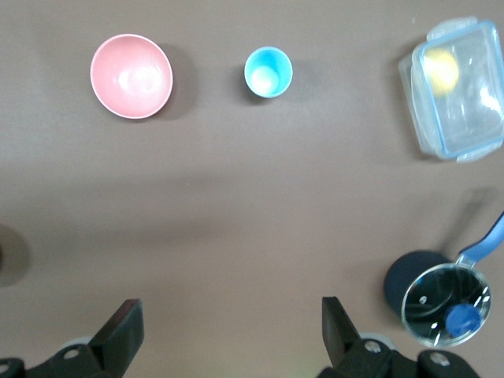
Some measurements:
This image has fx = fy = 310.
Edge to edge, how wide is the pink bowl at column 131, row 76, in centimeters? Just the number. 13.2
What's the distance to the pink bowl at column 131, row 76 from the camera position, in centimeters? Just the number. 53.4
